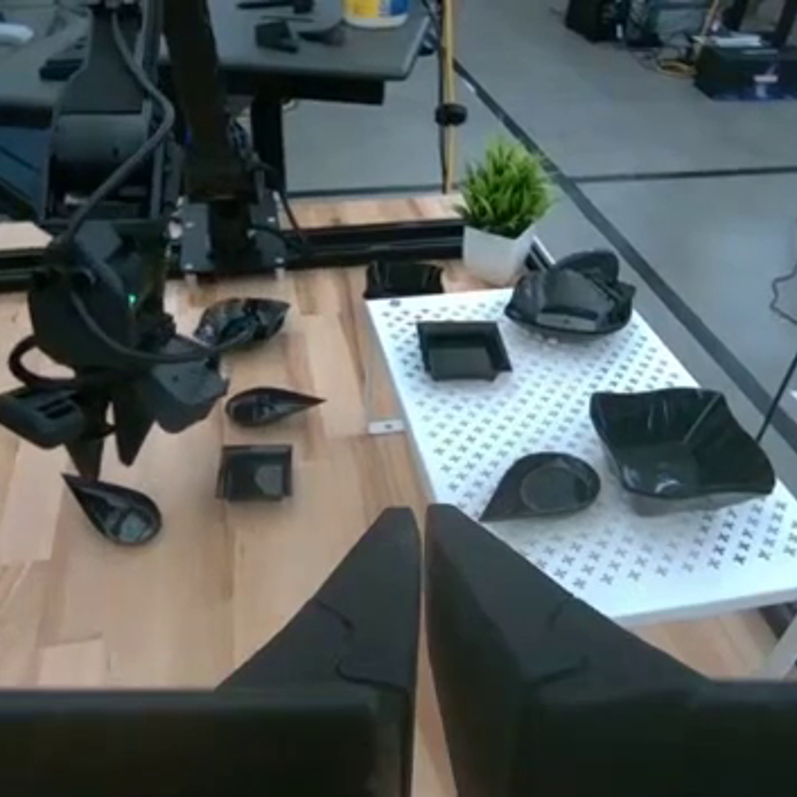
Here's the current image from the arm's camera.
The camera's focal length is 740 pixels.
Query: The small green potted plant located at (x=506, y=202) width?
Result: 87 millimeters
Query: From end to end, how long is the small green potted plant located at (x=506, y=202)?
Result: 143 millimeters
